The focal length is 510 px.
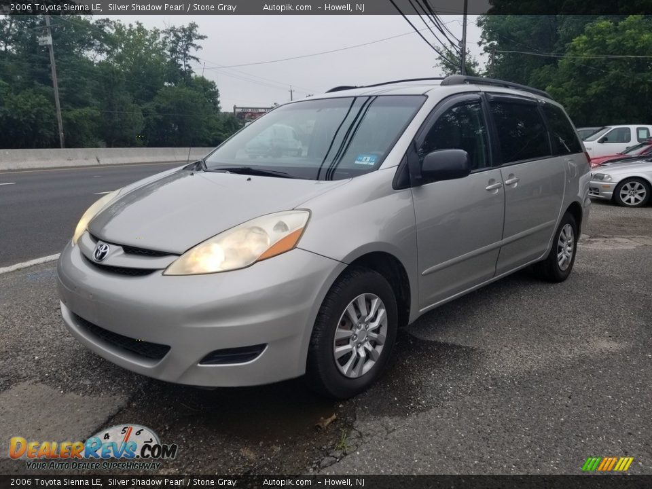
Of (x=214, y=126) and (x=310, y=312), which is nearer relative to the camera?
(x=310, y=312)

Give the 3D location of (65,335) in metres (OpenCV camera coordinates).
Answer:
(-1.76, 0.61, 3.47)

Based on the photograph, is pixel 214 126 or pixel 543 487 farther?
pixel 214 126

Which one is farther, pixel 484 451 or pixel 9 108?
pixel 9 108

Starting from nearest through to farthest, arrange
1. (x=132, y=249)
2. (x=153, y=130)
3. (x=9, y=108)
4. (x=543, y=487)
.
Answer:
1. (x=543, y=487)
2. (x=132, y=249)
3. (x=9, y=108)
4. (x=153, y=130)

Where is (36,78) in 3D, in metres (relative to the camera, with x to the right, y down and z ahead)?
(-22.75, -13.04, 40.25)

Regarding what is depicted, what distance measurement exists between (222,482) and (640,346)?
289 cm

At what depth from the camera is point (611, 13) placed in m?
29.4

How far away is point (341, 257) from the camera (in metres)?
2.50

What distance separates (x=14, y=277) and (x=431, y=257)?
12.8ft

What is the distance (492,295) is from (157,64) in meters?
60.5

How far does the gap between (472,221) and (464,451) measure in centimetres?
158

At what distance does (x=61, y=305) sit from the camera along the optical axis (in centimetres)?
291

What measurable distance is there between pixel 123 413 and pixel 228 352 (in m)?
0.74

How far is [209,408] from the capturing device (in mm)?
2637

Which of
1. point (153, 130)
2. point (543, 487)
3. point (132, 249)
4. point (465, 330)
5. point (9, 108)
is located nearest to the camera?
point (543, 487)

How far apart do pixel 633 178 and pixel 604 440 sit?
941cm

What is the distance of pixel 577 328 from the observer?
12.3 feet

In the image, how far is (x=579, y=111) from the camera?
2589 cm

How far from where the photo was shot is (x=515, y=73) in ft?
120

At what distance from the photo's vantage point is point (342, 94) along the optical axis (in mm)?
3814

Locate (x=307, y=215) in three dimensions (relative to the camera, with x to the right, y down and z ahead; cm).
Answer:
(-9, -14, 251)

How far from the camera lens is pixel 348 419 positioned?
2.56m
